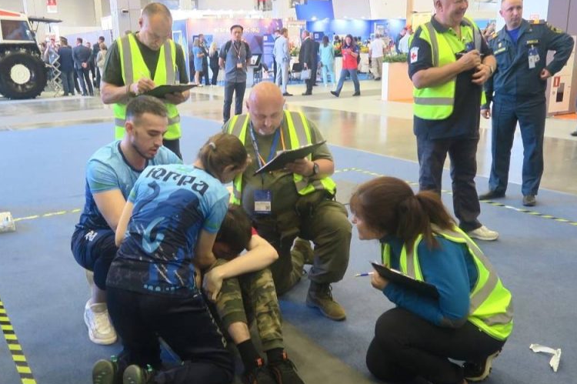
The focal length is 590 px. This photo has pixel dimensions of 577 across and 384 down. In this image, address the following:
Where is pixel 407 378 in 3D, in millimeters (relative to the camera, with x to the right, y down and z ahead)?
(476, 748, 2354)

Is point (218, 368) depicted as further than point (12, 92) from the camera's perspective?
No

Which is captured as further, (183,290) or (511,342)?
(511,342)

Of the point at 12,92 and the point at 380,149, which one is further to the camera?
the point at 12,92

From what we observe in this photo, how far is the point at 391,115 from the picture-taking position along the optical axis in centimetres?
1063

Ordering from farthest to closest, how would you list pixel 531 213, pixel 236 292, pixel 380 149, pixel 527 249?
pixel 380 149, pixel 531 213, pixel 527 249, pixel 236 292

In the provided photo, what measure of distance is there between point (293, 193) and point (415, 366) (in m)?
1.13

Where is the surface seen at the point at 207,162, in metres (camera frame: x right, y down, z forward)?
(-0.32, -0.11, 2.27)

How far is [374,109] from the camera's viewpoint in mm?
11631

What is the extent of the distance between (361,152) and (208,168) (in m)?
5.07

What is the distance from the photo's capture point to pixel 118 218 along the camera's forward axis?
2.48 metres

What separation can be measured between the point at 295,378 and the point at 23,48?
14112 millimetres

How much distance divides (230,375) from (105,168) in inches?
40.2

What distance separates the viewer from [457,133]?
12.8 feet

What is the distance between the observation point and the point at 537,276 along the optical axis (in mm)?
3456

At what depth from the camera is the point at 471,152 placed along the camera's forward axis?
4.03m

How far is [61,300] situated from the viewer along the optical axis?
3141 millimetres

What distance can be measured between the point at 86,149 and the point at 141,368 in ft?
20.3

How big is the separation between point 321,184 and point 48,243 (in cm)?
216

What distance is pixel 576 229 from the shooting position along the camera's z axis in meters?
4.27

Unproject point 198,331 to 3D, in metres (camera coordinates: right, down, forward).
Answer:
(-0.34, 0.52, 2.17)

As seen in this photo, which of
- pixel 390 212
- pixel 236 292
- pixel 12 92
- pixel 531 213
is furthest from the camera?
pixel 12 92

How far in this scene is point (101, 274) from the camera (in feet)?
8.49
